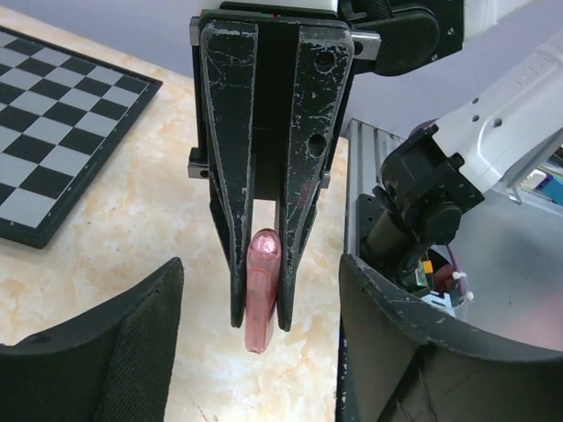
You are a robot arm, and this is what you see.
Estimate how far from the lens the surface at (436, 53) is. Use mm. 253 mm
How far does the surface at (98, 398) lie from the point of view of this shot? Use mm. 67 mm
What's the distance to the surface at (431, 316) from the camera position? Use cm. 9.1 cm
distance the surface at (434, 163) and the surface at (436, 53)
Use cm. 13.1 cm
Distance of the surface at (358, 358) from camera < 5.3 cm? no
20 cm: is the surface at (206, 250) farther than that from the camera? yes
